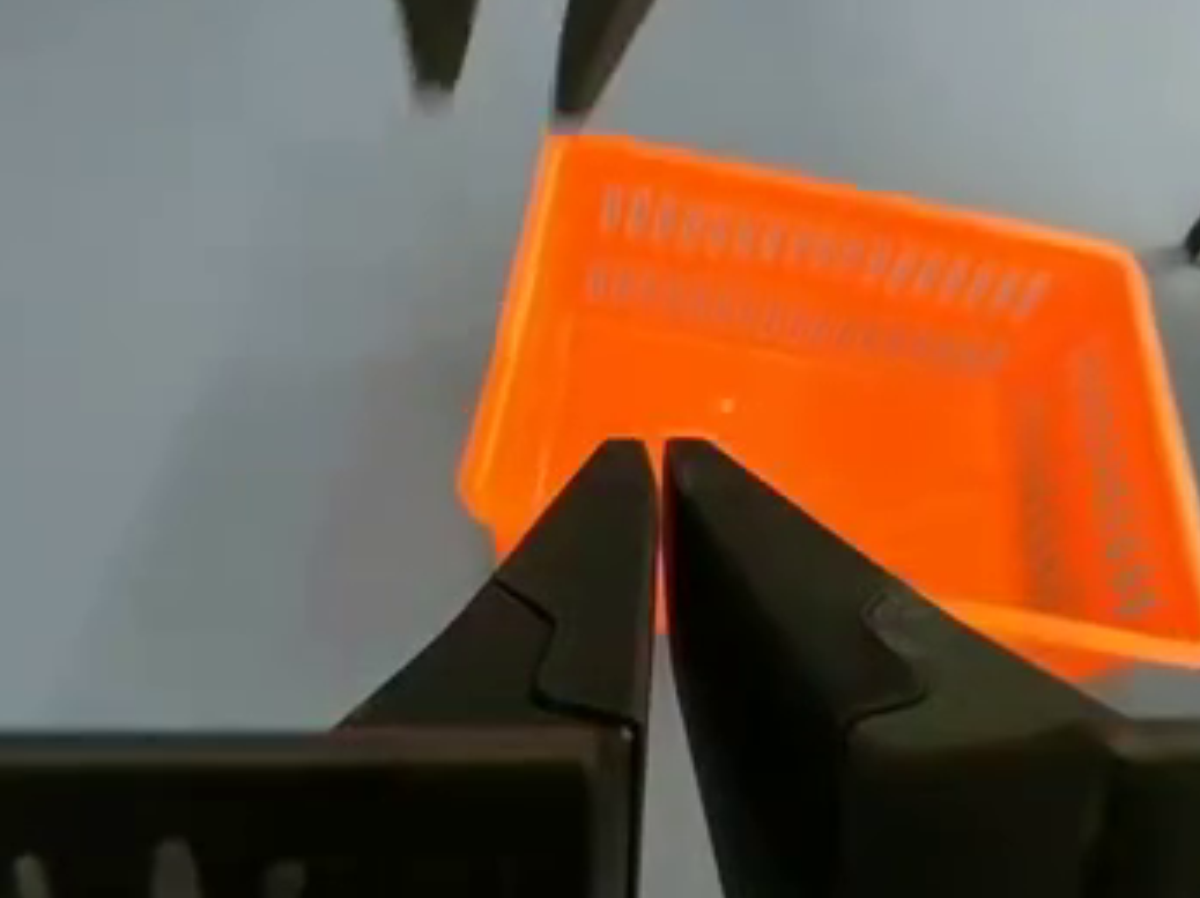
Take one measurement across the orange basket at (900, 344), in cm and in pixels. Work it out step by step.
True span: about 15.2 cm
Opposite edges: (499, 329), (1190, 482)
Span in the image = sqrt((1190 - 499)^2 + (482 - 329)^2) = 708 px
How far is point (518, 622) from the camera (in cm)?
6.9
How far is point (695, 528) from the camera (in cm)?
8.8
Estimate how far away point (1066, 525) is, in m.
0.27
